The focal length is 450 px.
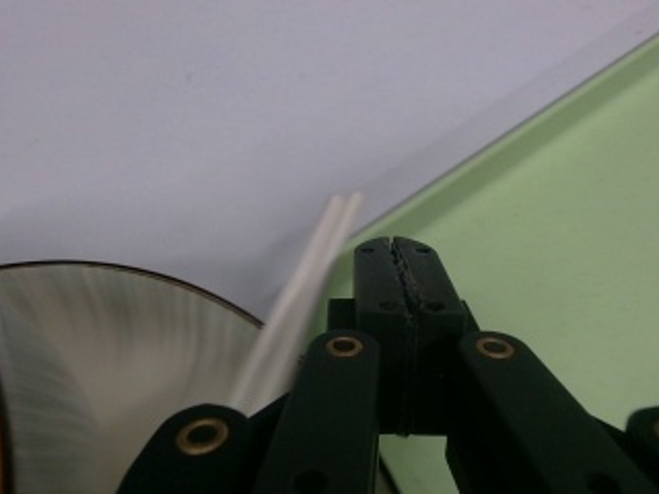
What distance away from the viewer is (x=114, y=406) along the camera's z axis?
0.386ft

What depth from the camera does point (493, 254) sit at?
139mm

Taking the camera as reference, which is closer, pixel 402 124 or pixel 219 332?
pixel 219 332

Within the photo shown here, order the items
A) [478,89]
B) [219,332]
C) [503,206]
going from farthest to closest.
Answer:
[478,89] > [503,206] > [219,332]

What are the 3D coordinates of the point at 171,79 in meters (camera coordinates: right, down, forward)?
(-0.061, -0.066, 0.178)

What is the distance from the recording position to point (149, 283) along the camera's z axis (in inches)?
4.25

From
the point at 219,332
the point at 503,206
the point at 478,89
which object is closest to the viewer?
the point at 219,332

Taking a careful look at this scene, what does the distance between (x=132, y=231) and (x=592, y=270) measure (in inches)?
5.85

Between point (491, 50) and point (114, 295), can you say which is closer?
point (114, 295)

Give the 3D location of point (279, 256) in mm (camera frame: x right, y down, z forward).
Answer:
(-16, 3, 145)

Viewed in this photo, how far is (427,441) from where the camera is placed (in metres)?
0.11

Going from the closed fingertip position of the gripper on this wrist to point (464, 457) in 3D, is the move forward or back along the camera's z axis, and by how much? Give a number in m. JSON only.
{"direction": "back", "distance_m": 0.043}

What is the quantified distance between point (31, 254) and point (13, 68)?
0.281ft

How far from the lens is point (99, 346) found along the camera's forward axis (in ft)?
0.38

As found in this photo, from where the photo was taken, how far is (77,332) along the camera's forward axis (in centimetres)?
11.6

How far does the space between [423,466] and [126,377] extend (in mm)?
79

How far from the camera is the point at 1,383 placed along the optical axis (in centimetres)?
5.8

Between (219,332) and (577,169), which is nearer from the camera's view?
(219,332)

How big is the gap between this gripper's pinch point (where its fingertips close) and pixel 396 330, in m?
0.04

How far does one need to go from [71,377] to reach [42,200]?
0.07m

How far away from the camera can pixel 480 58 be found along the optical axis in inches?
6.89

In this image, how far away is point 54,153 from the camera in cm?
16.6

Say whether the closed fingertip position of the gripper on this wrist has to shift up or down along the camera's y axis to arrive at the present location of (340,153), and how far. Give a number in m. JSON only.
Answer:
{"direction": "up", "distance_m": 0.041}

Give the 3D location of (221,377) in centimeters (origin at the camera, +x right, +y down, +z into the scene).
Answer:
(-2.7, 3.2, 11.2)

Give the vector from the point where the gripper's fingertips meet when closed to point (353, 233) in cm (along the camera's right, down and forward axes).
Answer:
(-0.8, -1.2, 3.4)

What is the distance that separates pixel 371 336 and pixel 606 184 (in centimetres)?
11.8

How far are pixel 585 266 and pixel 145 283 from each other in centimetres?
12.7
